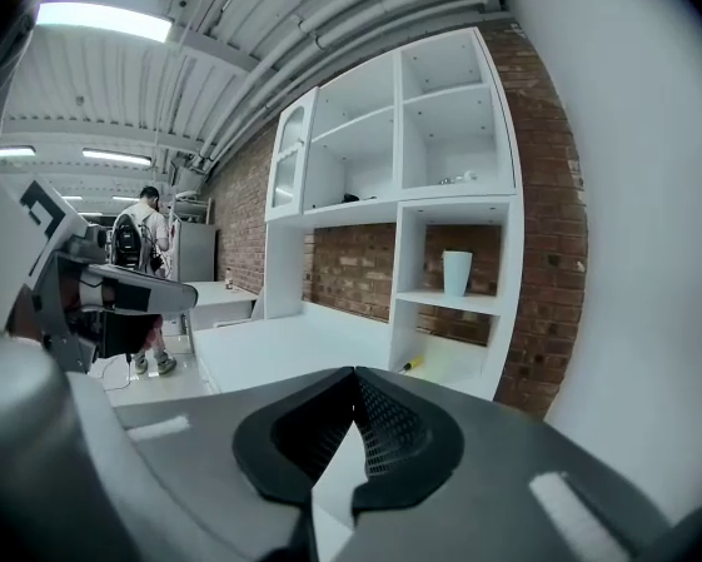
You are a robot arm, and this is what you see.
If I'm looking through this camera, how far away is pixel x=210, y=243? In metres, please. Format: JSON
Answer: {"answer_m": 2.30}
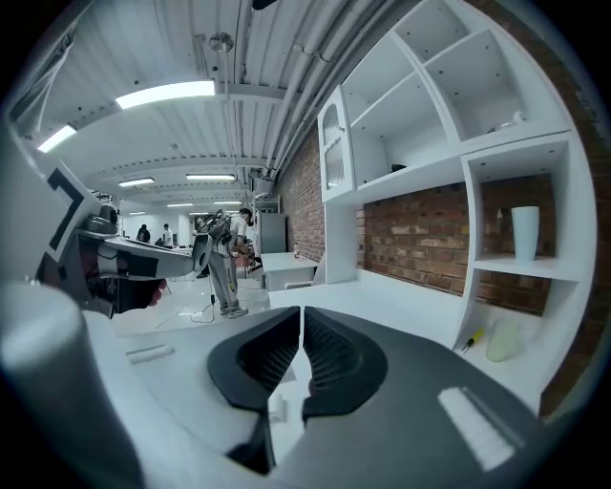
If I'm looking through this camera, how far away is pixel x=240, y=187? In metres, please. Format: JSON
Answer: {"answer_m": 4.09}
